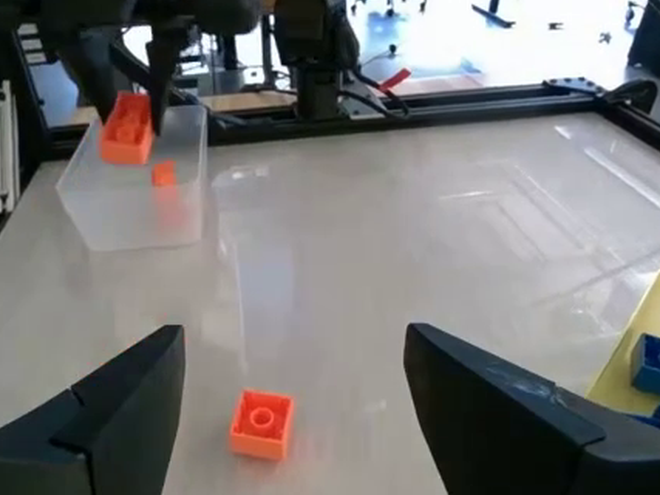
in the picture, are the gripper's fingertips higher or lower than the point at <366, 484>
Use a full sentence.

In the picture, the gripper's fingertips appear higher than the point at <366, 484>.

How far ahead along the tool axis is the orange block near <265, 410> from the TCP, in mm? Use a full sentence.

In the gripper's forward direction, the gap from the tips to the orange block near <265, 410> measures 151 mm.

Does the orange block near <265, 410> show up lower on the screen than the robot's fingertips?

Yes.

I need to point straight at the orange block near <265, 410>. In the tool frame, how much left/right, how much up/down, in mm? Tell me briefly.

You'd move 8 mm to the left and 128 mm down.

